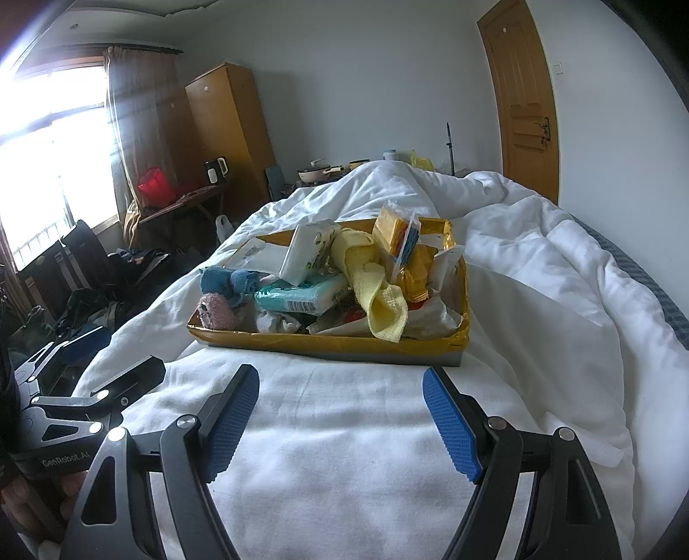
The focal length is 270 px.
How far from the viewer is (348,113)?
206.6 cm

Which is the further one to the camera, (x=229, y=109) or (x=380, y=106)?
(x=380, y=106)

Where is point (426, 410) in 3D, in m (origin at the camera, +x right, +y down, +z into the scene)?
(0.054, 0.071, 0.149)

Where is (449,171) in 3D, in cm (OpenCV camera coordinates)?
(106.0, -122.3, 221.0)

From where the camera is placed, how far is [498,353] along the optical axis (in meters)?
0.224

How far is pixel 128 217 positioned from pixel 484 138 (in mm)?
3207

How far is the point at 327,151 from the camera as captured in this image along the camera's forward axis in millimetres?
2316

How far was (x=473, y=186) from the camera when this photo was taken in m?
0.689

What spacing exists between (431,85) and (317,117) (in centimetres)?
115.3

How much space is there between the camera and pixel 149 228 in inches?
65.55

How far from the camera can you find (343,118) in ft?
6.875

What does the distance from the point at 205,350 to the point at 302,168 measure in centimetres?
259.1

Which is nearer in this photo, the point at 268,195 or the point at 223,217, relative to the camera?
the point at 223,217

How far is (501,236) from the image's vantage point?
546mm

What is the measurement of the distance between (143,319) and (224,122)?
86.64 inches

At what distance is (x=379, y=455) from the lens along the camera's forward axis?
12.8 centimetres

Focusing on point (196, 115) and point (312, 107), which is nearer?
point (196, 115)
